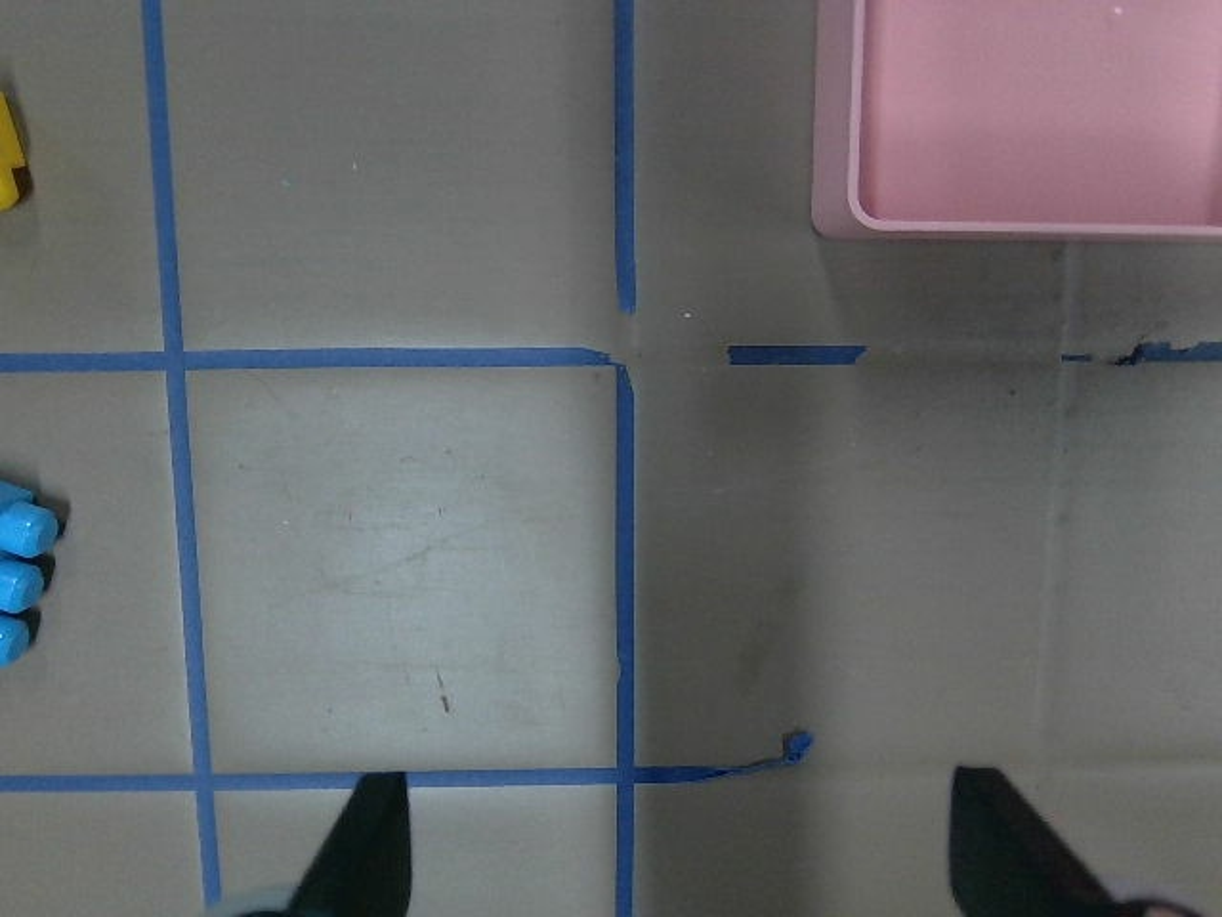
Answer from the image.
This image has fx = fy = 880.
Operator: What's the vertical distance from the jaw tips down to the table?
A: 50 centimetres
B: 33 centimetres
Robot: B
